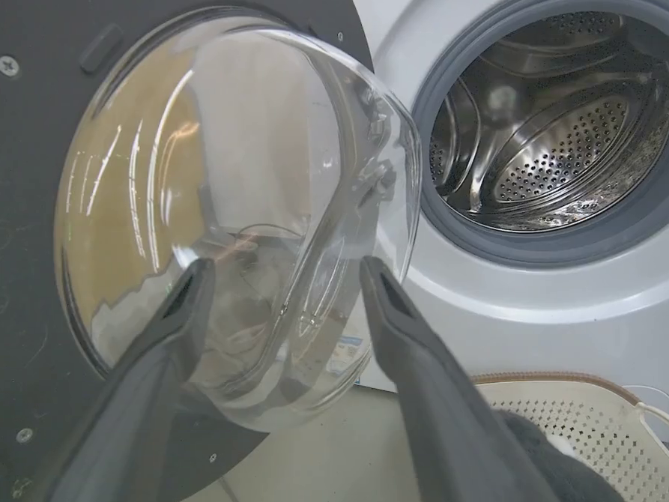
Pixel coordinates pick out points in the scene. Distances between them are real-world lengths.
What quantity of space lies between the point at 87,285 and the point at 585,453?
0.71m

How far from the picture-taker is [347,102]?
0.25m

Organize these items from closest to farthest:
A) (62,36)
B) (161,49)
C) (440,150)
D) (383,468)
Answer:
(62,36), (161,49), (383,468), (440,150)

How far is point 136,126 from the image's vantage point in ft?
0.61

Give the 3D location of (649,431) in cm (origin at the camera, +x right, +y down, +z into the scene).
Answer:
(41.7, 24.0, 51.0)

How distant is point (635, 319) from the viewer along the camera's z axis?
0.52m

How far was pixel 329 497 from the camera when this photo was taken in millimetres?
565

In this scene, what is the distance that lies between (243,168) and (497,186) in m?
0.78

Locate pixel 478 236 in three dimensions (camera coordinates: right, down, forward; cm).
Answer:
(20.1, -2.0, 54.2)

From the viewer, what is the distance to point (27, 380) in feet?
0.56

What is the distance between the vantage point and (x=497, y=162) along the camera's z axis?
83.8cm

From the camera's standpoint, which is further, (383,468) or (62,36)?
(383,468)

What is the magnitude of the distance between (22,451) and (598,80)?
949 mm

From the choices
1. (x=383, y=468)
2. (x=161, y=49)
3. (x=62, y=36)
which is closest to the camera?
(x=62, y=36)

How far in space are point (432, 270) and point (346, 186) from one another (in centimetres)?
36.5

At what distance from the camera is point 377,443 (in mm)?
645

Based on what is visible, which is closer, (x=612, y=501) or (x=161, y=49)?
(x=161, y=49)

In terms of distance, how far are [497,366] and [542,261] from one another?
0.18 metres

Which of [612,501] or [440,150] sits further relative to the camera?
[440,150]

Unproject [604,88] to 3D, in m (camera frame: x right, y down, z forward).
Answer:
(0.498, -0.303, 0.708)

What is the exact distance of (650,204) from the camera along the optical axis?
47.4 cm

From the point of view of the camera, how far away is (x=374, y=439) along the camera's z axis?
0.65 m

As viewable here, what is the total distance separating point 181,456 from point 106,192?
218mm
